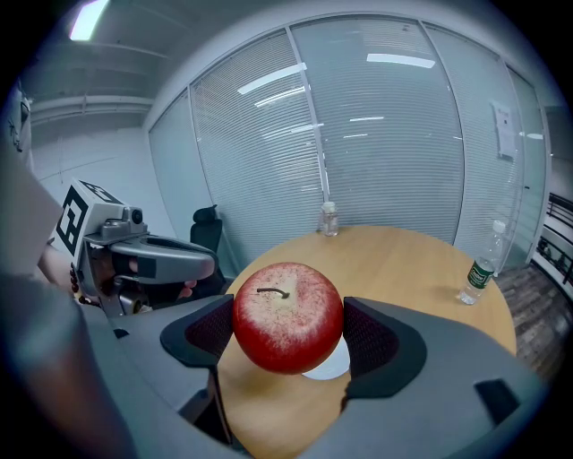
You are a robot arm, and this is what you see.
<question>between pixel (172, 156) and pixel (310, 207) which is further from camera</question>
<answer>pixel (172, 156)</answer>
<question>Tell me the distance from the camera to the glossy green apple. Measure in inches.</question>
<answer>no glossy green apple in this image</answer>
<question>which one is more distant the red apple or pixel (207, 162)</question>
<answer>pixel (207, 162)</answer>
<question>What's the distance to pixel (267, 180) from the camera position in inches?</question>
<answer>36.7</answer>
